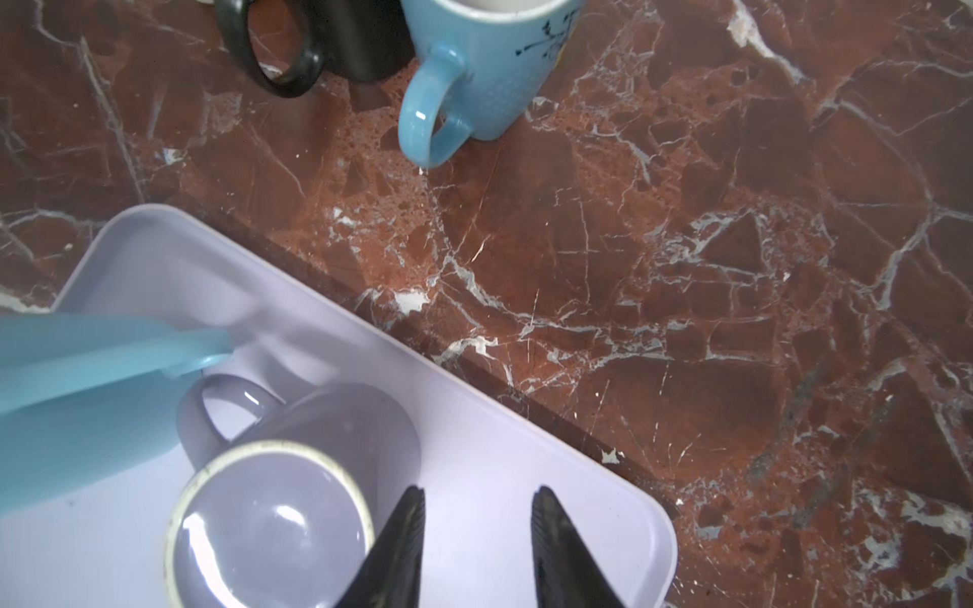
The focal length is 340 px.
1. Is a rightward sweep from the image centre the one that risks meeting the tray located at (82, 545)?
no
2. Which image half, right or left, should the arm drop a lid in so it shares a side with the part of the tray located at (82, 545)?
left
